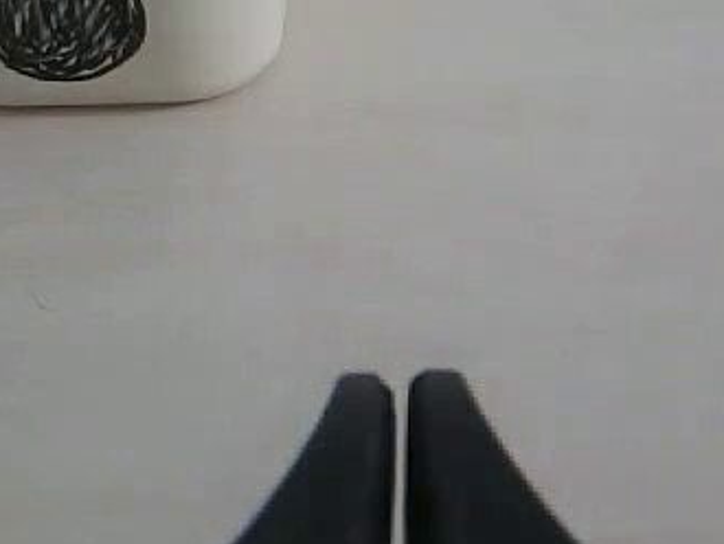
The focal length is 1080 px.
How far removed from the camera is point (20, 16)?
0.435 m

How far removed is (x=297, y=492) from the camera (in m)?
0.092

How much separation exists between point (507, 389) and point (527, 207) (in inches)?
3.62

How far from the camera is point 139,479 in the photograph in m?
0.325

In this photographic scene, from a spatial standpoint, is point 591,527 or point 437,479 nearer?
point 437,479

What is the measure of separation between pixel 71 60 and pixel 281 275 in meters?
0.142

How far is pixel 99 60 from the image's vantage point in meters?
0.449

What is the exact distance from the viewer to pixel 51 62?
0.450 m

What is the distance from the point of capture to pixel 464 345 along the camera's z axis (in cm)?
35.8

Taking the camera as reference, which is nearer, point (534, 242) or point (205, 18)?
point (534, 242)

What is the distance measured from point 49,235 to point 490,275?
164mm

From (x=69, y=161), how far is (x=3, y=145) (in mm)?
32

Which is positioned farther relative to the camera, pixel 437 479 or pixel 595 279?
pixel 595 279

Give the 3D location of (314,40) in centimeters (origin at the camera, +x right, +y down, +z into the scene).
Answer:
(-2.3, -11.1, 51.1)

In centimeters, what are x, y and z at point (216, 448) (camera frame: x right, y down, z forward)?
(-4.3, 5.2, 33.2)

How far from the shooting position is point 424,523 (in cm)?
9.5

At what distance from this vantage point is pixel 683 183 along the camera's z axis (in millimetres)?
417

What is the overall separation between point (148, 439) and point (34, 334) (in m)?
0.064

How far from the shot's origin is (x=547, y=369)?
1.144 feet

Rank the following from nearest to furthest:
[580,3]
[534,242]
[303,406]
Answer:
[303,406] → [534,242] → [580,3]

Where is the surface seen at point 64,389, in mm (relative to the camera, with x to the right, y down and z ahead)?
(-93, 36, 352)

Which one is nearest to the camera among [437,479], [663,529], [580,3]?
[437,479]
